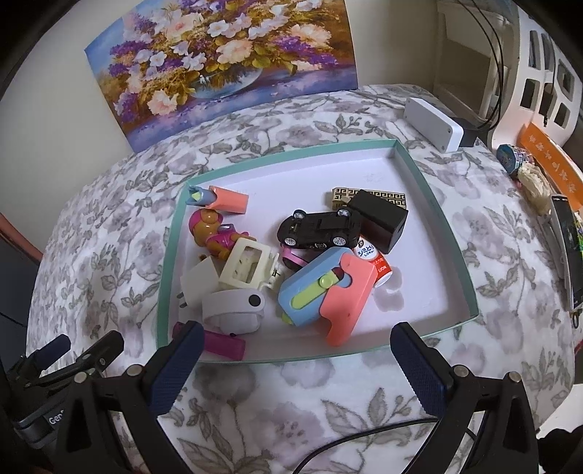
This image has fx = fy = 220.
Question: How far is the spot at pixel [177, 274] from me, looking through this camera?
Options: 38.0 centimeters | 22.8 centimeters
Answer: 22.8 centimeters

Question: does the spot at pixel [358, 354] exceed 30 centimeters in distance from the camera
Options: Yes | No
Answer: No

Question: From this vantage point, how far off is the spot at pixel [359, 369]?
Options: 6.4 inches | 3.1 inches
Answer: 6.4 inches

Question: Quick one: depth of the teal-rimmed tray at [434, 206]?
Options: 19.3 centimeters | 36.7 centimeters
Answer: 19.3 centimeters

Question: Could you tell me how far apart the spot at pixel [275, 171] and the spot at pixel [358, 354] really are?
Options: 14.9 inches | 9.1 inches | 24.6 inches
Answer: 9.1 inches

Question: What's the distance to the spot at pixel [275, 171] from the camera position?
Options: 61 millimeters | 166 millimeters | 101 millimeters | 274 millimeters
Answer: 274 millimeters

